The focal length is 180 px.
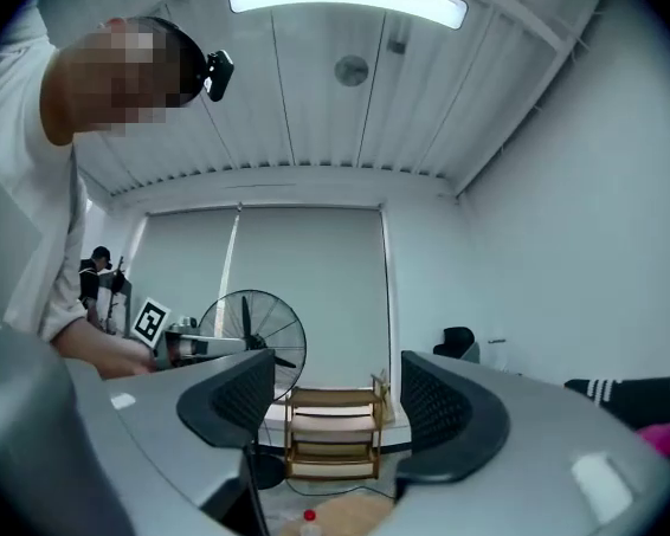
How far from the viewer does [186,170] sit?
1.762 meters

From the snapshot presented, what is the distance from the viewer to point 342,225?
1.991 m

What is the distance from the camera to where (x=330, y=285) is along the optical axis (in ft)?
5.774

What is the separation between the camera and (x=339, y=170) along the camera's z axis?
1885mm

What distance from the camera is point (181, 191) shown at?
5.855 feet

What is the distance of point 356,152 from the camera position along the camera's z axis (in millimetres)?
1714

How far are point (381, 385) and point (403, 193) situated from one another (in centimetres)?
198.4

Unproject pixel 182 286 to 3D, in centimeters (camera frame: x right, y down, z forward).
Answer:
(-174.2, 22.2, 169.1)

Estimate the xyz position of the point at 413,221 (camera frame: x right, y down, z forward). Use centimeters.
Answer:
(86.4, -50.7, 183.4)

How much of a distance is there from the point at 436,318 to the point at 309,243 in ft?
4.866

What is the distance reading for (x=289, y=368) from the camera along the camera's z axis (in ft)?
3.470

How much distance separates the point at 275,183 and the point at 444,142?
1.886 meters

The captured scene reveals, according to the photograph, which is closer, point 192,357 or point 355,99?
point 192,357

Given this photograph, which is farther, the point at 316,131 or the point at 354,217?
the point at 354,217

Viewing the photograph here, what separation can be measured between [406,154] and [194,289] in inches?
109.55

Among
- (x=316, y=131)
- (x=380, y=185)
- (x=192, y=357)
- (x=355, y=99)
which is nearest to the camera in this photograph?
(x=192, y=357)

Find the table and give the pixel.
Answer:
[352, 517]

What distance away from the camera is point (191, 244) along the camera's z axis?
1.852m
